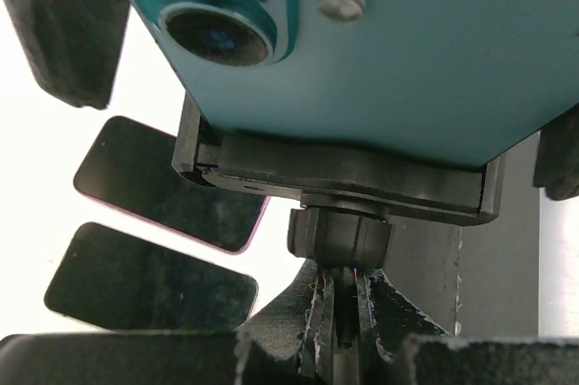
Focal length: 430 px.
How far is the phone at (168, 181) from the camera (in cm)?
35.0
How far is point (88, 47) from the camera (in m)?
0.08
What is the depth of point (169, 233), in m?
0.33
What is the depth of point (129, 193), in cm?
33.4
